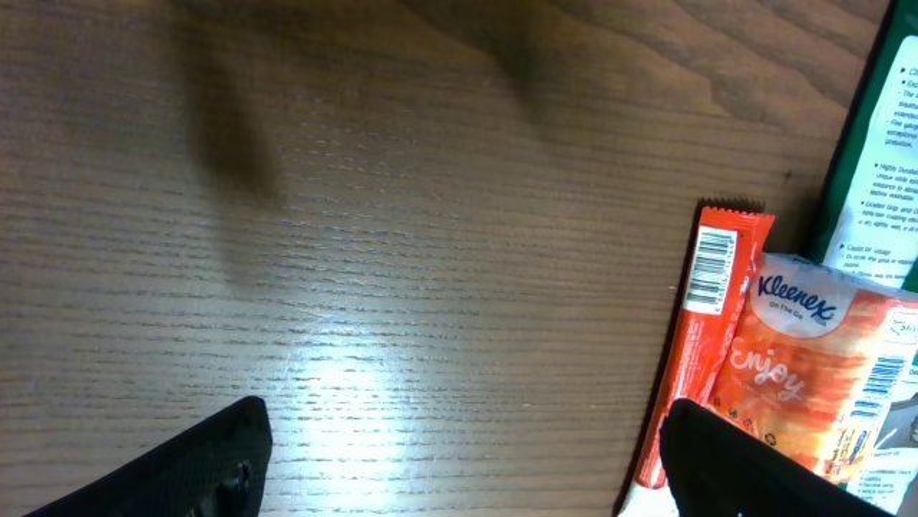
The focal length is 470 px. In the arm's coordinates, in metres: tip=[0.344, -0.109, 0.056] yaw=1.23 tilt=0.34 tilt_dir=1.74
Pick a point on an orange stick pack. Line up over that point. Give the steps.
Orange stick pack: pixel (732, 234)
Going straight down, the gripper lands at: (400, 303)
Gap right in the image ≈ 0.127 m
Gap up in the image ≈ 0.019 m
Image right, in the arm's axes = (cos(yaw), sin(yaw)) = (cos(1.23), sin(1.23)) = (0.334, 0.942)
Image up, in the arm's axes = (-sin(yaw), cos(yaw)) = (-0.942, 0.334)
Move = gap right * image right + gap up * image up = 0.127 * (0.334, 0.942) + 0.019 * (-0.942, 0.334) = (0.025, 0.126) m
Goal = tip + move = (0.344, -0.109) + (0.025, 0.126) = (0.369, 0.017) m
Distance to move = sqrt(0.025^2 + 0.126^2) = 0.128 m
Already lined up (within 0.02 m)? 0.128 >= 0.02, so no
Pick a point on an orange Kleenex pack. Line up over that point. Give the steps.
Orange Kleenex pack: pixel (821, 354)
Going straight down, the gripper lands at: (400, 303)
Gap right in the image ≈ 0.145 m
Gap up in the image ≈ -0.020 m
Image right, in the arm's axes = (cos(yaw), sin(yaw)) = (cos(1.23), sin(1.23)) = (0.334, 0.942)
Image up, in the arm's axes = (-sin(yaw), cos(yaw)) = (-0.942, 0.334)
Move = gap right * image right + gap up * image up = 0.145 * (0.334, 0.942) + (-0.020) * (-0.942, 0.334) = (0.067, 0.130) m
Goal = tip + move = (0.344, -0.109) + (0.067, 0.130) = (0.411, 0.021) m
Distance to move = sqrt(0.067^2 + 0.130^2) = 0.146 m
Already lined up (within 0.02 m)? 0.146 >= 0.02, so no
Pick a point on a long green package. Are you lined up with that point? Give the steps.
Long green package: pixel (865, 231)
Going straight down, the gripper lands at: (400, 303)
Gap right in the image ≈ 0.193 m
Gap up in the image ≈ 0.016 m
Image right, in the arm's axes = (cos(yaw), sin(yaw)) = (cos(1.23), sin(1.23)) = (0.334, 0.942)
Image up, in the arm's axes = (-sin(yaw), cos(yaw)) = (-0.942, 0.334)
Move = gap right * image right + gap up * image up = 0.193 * (0.334, 0.942) + 0.016 * (-0.942, 0.334) = (0.049, 0.187) m
Goal = tip + move = (0.344, -0.109) + (0.049, 0.187) = (0.393, 0.078) m
Distance to move = sqrt(0.049^2 + 0.187^2) = 0.193 m
Lined up (within 0.02 m)? 0.193 >= 0.02, so no
